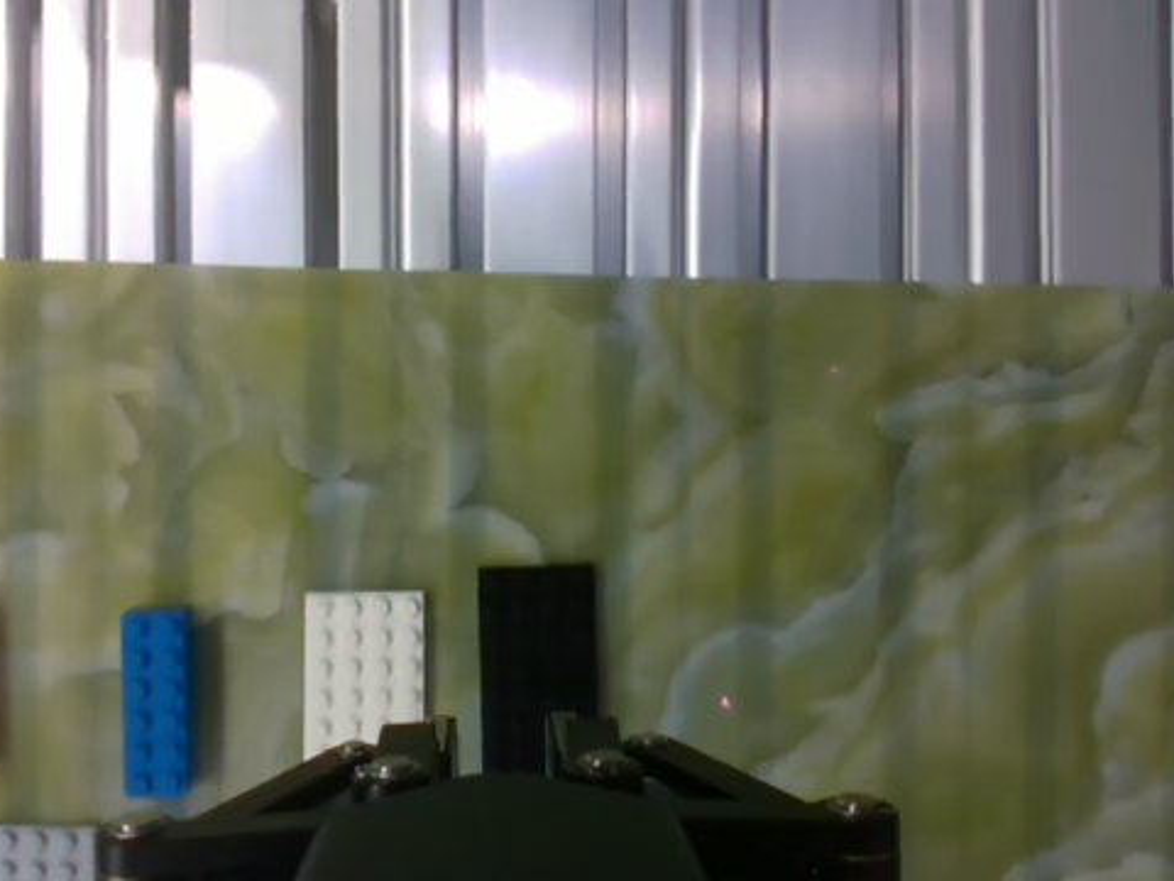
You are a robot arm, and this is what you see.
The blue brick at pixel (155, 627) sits 28.9 cm from the camera.
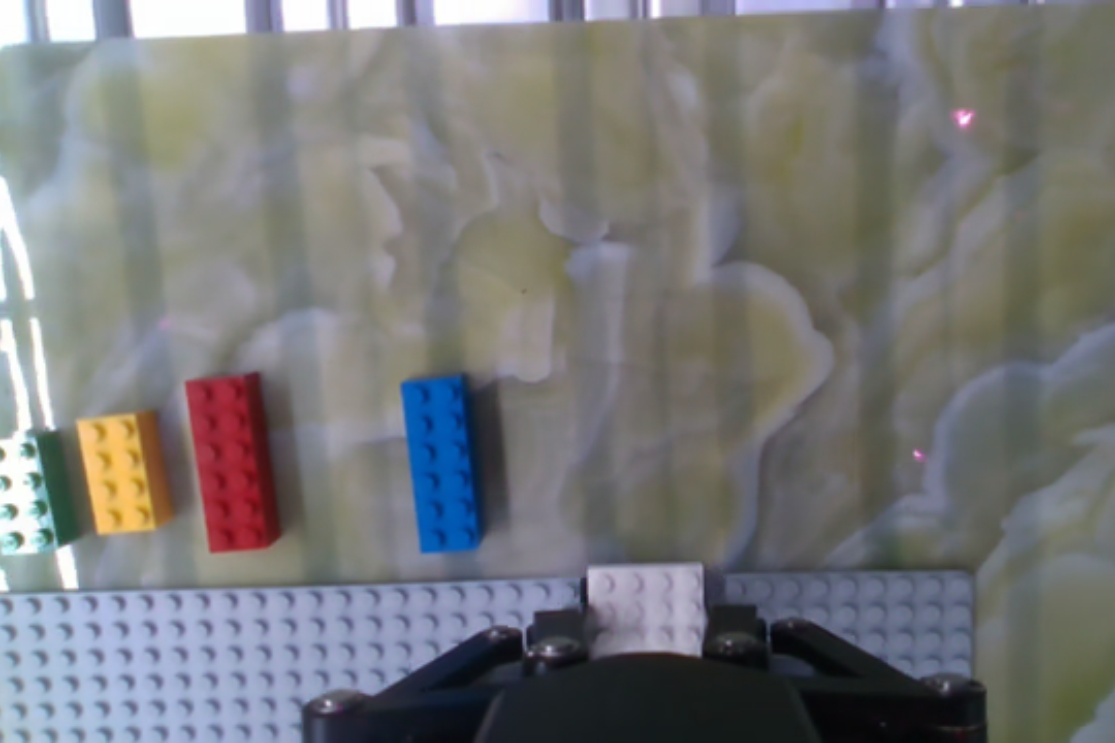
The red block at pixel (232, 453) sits 25.2 cm from the camera.
